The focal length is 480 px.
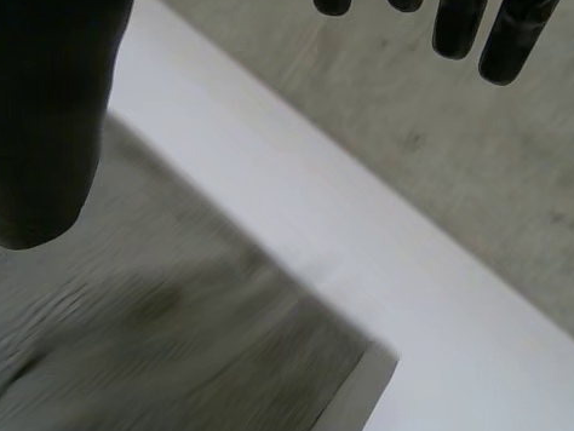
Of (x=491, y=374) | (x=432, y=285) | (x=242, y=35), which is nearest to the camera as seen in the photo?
(x=491, y=374)

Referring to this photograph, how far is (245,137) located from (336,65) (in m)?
0.210

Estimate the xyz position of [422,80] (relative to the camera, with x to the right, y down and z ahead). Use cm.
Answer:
(17.8, -17.8, 61.1)

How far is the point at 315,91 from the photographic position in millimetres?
686

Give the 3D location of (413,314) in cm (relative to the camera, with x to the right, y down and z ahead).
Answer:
(11.5, 8.9, 43.5)

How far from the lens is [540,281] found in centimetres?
59.8

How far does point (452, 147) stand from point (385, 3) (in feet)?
0.694

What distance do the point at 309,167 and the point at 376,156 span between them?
0.140m

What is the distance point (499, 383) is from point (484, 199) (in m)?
0.267

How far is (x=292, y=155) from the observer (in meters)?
0.570

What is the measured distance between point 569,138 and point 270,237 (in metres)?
0.391

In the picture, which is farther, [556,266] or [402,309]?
[556,266]

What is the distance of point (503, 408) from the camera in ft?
1.262

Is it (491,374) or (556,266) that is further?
(556,266)

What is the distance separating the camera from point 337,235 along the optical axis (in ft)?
1.562

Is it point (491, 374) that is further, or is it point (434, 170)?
point (434, 170)

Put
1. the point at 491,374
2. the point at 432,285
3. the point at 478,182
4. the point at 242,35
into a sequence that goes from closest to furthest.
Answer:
the point at 491,374 → the point at 432,285 → the point at 478,182 → the point at 242,35

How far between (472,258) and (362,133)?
0.225 metres

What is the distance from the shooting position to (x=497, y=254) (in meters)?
0.616

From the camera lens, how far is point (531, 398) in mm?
419

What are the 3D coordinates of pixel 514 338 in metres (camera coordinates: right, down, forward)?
(0.240, 0.130, 0.498)

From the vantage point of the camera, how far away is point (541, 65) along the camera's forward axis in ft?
1.775

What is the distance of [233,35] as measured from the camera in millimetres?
729
